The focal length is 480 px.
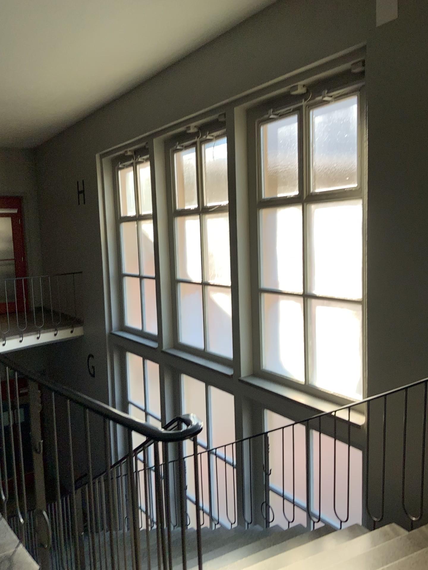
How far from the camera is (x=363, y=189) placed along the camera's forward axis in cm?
340

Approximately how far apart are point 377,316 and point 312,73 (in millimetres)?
1943

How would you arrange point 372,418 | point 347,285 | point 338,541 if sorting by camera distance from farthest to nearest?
1. point 347,285
2. point 372,418
3. point 338,541

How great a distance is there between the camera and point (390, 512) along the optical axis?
3416mm

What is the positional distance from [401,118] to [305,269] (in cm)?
154

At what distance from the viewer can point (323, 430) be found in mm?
3977

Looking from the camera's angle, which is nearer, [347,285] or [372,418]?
[372,418]

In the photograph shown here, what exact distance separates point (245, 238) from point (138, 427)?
11.2 feet

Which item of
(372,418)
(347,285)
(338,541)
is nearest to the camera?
(338,541)

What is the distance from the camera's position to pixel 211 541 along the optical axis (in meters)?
3.82

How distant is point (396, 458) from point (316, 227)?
76.7 inches

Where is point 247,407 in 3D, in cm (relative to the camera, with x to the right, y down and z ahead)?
(34, 129, 494)

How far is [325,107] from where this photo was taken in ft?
12.8

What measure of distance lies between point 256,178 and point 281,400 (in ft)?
7.12

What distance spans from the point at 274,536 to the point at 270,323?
193cm

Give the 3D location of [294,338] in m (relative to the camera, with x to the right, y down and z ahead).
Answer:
(0.74, 0.51, 4.44)

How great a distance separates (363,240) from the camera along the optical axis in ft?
11.1

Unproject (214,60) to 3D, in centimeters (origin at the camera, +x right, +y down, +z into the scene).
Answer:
(-1, -221, 470)

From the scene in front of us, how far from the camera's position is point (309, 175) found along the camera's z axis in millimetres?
4129

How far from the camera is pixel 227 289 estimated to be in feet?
16.4

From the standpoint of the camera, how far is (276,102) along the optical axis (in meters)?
4.27

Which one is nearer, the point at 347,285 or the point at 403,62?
the point at 403,62
